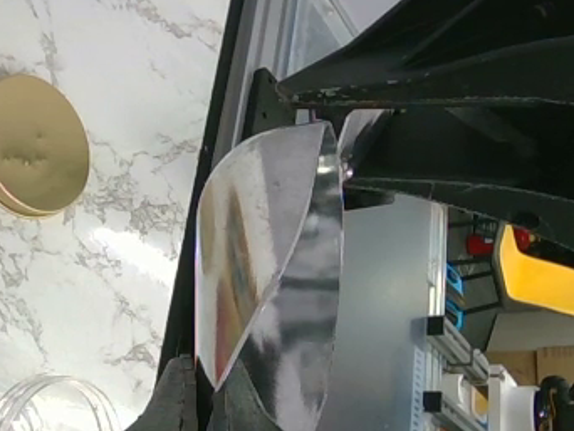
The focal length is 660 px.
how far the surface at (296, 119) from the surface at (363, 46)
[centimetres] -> 45.8 centimetres
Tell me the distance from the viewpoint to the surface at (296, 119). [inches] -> 26.8 inches
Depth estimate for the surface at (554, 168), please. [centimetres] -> 21.9 centimetres
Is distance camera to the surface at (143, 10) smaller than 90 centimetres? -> yes
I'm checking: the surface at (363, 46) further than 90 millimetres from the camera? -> yes
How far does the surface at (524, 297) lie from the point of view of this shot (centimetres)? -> 343.1 centimetres
